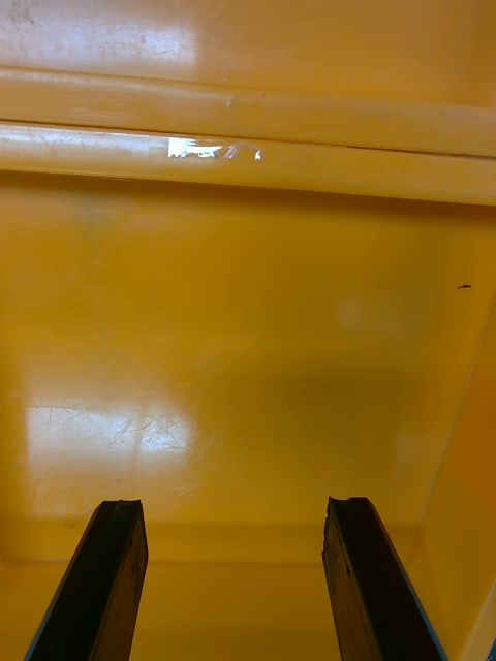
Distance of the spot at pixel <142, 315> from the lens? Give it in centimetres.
22.3cm.
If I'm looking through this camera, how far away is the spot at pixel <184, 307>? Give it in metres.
0.222m.
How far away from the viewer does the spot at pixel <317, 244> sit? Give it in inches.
8.4in.
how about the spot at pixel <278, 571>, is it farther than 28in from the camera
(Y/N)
N.
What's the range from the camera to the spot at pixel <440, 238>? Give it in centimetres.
21.4cm.
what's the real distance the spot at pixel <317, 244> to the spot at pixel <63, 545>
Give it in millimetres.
268mm.
